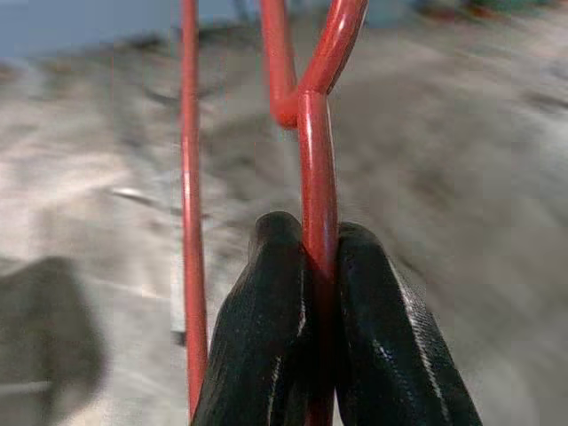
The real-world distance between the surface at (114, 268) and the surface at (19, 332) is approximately 23.8 cm.
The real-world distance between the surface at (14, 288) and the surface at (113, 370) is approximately 34.9 cm.
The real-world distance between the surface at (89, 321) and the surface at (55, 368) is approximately 11.2 cm.
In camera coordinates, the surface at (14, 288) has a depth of 88.4 cm.
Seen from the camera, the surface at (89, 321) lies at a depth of 83.5 cm.
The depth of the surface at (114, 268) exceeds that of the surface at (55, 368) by 12.8 cm.
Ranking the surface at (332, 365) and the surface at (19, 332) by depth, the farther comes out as the surface at (19, 332).
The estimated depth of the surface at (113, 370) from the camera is 77.8 cm.
